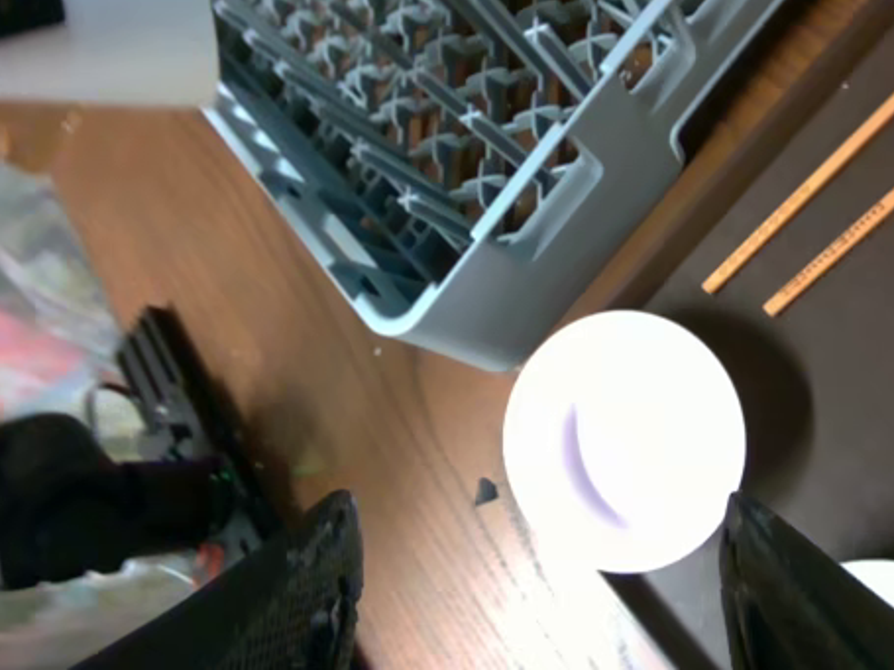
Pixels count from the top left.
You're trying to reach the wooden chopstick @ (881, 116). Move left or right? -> right
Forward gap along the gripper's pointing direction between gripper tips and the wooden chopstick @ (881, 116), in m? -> about 0.251 m
